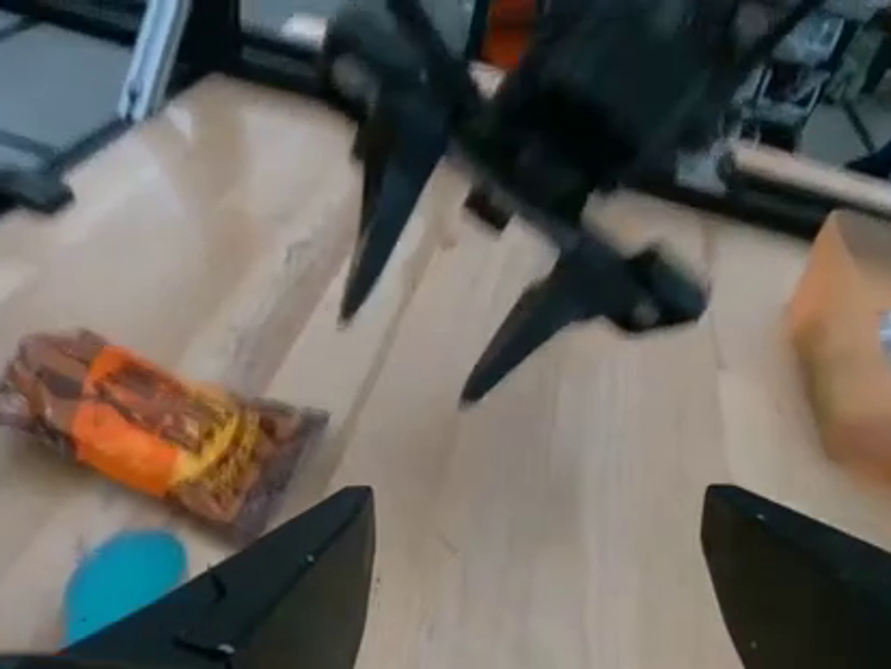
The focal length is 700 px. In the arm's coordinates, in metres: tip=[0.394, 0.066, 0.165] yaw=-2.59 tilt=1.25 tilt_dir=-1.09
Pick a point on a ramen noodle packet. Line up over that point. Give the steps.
Ramen noodle packet: pixel (203, 445)
Where the gripper would land: below the image
Error right in the image ≈ -0.096 m
Error up in the image ≈ 0.133 m
Image right, in the arm's axes = (cos(yaw), sin(yaw)) = (cos(-2.59), sin(-2.59)) = (-0.852, -0.524)
Image up, in the arm's axes = (-sin(yaw), cos(yaw)) = (0.524, -0.852)
Move = error right · image right + error up · image up = -0.096 · (-0.852, -0.524) + 0.133 · (0.524, -0.852) = (0.151, -0.063) m
Target = tip + move = (0.394, 0.066) + (0.151, -0.063) = (0.545, 0.003) m
Distance to move = √(0.151² + (-0.063)²) = 0.164 m
Lined up to begin with (within 0.02 m)? 0.164 ≥ 0.02, so no
